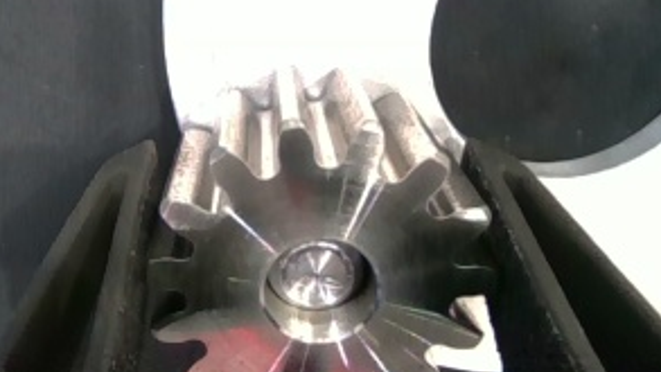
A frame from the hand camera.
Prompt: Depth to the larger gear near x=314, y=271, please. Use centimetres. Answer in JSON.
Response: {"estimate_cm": 10.6}

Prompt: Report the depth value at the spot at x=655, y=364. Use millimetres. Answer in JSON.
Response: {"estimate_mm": 86}

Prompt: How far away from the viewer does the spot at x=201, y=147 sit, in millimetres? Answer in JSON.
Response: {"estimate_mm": 109}

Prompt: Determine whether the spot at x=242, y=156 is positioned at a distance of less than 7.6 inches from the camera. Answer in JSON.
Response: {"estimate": true}

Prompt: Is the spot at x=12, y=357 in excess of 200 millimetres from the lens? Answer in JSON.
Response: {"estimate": false}

